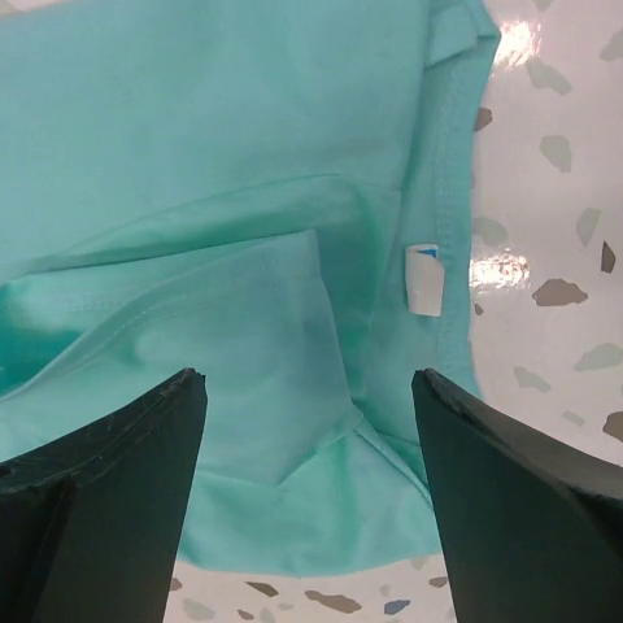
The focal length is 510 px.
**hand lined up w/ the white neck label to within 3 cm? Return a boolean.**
False

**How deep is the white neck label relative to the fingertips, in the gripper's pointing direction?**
Counting only the direction the gripper points, the white neck label is ahead of the jaw tips by 6.1 cm.

